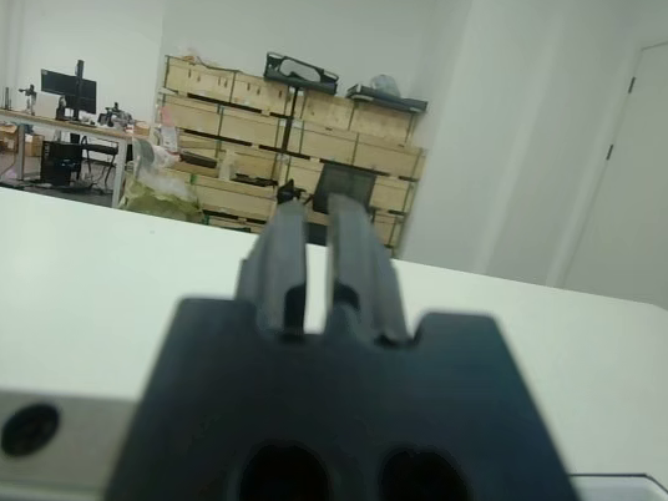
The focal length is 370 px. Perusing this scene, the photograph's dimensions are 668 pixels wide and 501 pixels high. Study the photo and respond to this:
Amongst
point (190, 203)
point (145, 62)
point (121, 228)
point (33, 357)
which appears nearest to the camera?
point (33, 357)

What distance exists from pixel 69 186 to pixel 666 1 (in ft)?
16.33

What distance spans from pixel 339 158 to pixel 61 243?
9.534 ft

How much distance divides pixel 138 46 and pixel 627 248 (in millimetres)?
4329

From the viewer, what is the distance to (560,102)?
284.0cm

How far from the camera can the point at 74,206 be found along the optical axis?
2.045 ft

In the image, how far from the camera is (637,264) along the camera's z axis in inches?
94.30

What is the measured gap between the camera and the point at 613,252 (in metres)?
2.57

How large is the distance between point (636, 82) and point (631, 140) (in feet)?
1.42

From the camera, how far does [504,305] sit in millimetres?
603

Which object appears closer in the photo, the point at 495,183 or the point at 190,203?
the point at 190,203

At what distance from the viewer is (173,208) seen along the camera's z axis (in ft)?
6.92

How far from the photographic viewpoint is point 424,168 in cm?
301.6

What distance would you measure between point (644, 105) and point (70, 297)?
132.83 inches

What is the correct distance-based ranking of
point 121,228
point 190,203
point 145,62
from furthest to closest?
point 145,62
point 190,203
point 121,228

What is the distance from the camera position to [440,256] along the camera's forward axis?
10.247 feet

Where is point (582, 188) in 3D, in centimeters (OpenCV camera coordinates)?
(196.2, -49.0, 297.9)

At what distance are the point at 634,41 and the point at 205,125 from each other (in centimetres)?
332.8

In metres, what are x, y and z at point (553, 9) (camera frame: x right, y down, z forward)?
(1.624, -1.782, 2.703)

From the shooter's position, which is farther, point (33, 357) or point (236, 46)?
point (236, 46)

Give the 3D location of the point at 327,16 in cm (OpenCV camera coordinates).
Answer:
(-6.0, -206.4, 317.2)

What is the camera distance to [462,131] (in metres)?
2.89
